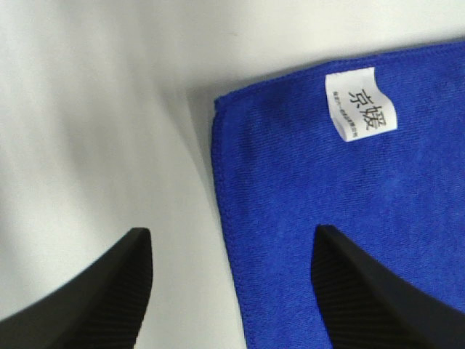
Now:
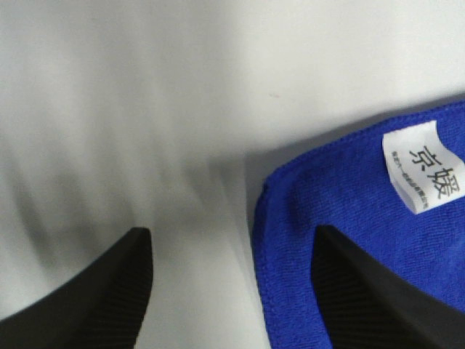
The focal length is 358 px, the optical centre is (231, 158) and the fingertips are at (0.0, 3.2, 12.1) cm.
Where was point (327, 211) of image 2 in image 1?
[276, 139]
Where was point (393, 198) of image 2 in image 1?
[335, 135]
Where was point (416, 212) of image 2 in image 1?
[347, 140]
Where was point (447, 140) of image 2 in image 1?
[384, 86]
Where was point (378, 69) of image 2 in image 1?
[324, 18]
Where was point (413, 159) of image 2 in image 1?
[350, 99]
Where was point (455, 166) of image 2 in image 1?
[384, 104]
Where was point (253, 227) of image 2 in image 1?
[211, 144]
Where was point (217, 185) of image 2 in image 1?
[183, 106]
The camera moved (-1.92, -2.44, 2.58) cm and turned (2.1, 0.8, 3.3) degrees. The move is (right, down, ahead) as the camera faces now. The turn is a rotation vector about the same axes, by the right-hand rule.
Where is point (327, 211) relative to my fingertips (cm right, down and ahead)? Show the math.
Same point in image 1: (276, 139)
Lens distortion: small
Without the rotation = (276, 139) rotated by (-2.1, -0.8, -3.3) degrees = (270, 150)
Disparity in y = 150 - 211 = -61 px
Pixels from centre = 150 - 158 = -8 px
Depth = (focal length * move down - pixels from centre * move ahead) / disparity = (358 * (-2.44) - (-8) * 2.58) / (-61) = (-873.52 - (-20.64)) / (-61) = -852.88 / (-61) = 14.0 cm
Right of the camera = (x - centre x) * depth / focal length = (327 - 231) * 14.0 / 358 = 3.8 cm
Down from the camera = (y - centre y) * depth / focal length = (211 - 158) * 14.0 / 358 = 2.1 cm
From the fingertips = (right, down, depth) - fingertips = (3.8, 2.1, 14.0) - (0.0, 3.2, 12.1) = (3.8, -1.1, 1.9) cm
Would the fingertips close on that exact spot? no
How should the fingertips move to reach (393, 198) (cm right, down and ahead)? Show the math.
Same point in image 1: (335, 135)
Lens distortion: small
Without the rotation = (335, 135) rotated by (-2.1, -0.8, -3.3) degrees = (328, 142)
Disparity in x = 328 - 393 = -65 px
Pixels from centre = 328 - 231 = 97 px
Depth = (focal length * move right - pixels from centre * move ahead) / disparity = (358 * (-1.92) - 97 * 2.58) / (-65) = (-687.36 - 250.26) / (-65) = -937.62 / (-65) = 14.4 cm
Right of the camera = (x - centre x) * depth / focal length = (393 - 231) * 14.4 / 358 = 6.5 cm
Down from the camera = (y - centre y) * depth / focal length = (198 - 158) * 14.4 / 358 = 1.6 cm
From the fingertips = (right, down, depth) - fingertips = (6.5, 1.6, 14.4) - (0.0, 3.2, 12.1) = (6.5, -1.6, 2.3) cm
Would the fingertips close on that exact spot? no
